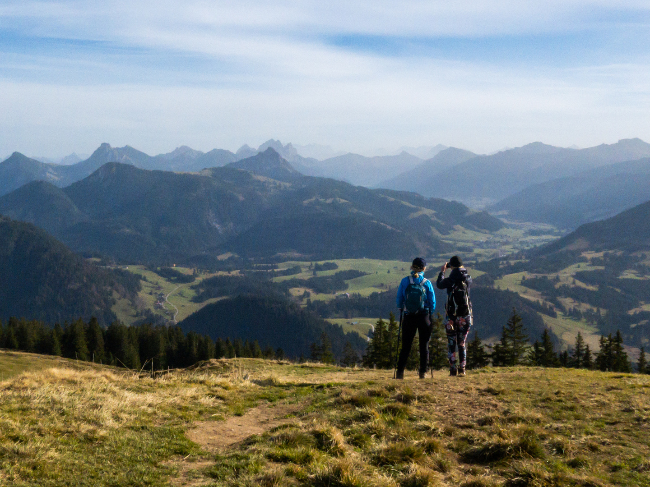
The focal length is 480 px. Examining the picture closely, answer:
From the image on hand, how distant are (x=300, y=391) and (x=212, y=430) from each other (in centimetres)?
592

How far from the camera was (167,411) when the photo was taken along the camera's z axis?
12.6m

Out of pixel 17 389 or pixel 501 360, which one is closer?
pixel 17 389

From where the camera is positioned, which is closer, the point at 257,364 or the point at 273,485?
the point at 273,485

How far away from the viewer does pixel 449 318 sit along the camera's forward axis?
19.2 metres

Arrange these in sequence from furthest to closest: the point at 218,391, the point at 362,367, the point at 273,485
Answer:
1. the point at 362,367
2. the point at 218,391
3. the point at 273,485

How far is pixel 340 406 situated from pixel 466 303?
274 inches

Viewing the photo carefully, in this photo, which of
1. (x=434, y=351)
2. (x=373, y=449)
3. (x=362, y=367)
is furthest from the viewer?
(x=434, y=351)

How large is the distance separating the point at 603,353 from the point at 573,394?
208ft

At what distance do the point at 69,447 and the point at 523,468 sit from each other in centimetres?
836

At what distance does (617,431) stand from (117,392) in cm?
1272

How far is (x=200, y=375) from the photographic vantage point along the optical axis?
18857 millimetres

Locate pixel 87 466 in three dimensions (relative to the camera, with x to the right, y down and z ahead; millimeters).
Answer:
(-4240, 3988, 8113)

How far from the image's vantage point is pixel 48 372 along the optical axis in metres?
15.6

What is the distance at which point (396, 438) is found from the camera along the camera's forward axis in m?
10.7

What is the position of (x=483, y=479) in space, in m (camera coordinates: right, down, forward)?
(2.63, 4.03, 8.52)

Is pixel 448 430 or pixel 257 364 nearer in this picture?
pixel 448 430

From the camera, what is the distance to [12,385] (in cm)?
1330

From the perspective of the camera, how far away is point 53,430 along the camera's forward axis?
31.1 feet

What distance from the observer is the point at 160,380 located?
17210 mm

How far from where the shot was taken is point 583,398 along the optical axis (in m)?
14.7

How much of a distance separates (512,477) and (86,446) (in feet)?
26.2

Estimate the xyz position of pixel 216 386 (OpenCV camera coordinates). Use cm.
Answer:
(-393, 516, 1684)
